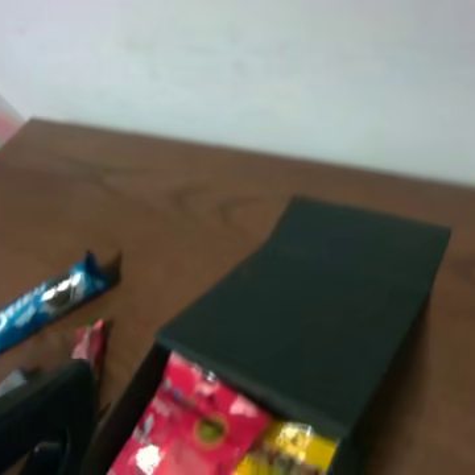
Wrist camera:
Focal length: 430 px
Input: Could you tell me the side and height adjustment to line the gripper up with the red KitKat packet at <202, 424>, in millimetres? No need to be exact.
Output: left by 81 millimetres, down by 223 millimetres
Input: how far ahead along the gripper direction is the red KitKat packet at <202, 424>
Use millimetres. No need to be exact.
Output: 189 millimetres
